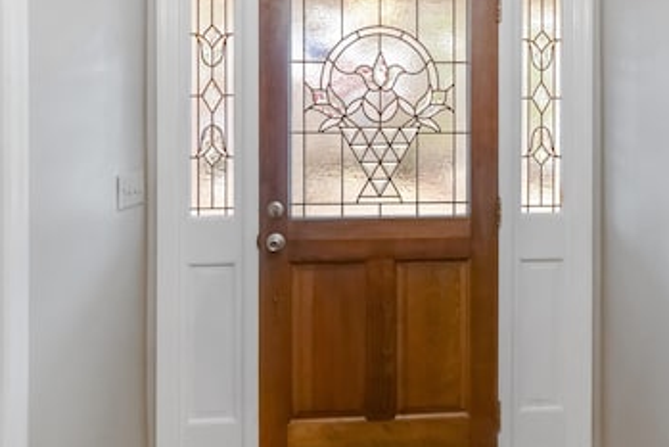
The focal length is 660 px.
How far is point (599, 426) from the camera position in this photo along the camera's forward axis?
2683 mm

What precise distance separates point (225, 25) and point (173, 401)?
4.83 ft

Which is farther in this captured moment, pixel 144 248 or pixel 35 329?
pixel 144 248

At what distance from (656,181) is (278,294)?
147 centimetres

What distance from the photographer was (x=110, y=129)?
223 centimetres

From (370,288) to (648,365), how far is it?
3.48 feet

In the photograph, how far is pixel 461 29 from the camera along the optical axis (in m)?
2.55

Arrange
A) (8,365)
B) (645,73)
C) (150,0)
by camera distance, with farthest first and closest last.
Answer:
(150,0) → (645,73) → (8,365)

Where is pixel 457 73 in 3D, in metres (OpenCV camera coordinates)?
(0.50, -0.60, 2.57)

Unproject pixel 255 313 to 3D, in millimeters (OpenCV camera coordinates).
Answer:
(-297, 344, 2683)

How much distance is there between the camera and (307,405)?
2.74 meters

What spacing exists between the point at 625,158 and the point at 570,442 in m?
1.21

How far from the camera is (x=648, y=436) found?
2225 mm

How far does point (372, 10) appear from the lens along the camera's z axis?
2.55 metres

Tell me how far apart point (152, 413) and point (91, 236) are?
92cm

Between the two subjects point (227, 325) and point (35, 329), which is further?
point (227, 325)

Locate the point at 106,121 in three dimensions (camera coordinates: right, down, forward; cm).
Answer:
(-73, -33, 220)

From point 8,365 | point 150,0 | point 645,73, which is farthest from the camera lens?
point 150,0

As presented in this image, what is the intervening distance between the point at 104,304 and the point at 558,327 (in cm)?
172

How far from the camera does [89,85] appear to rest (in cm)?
205

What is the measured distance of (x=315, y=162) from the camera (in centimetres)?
263

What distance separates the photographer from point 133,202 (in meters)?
2.44

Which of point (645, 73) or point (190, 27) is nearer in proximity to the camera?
point (645, 73)
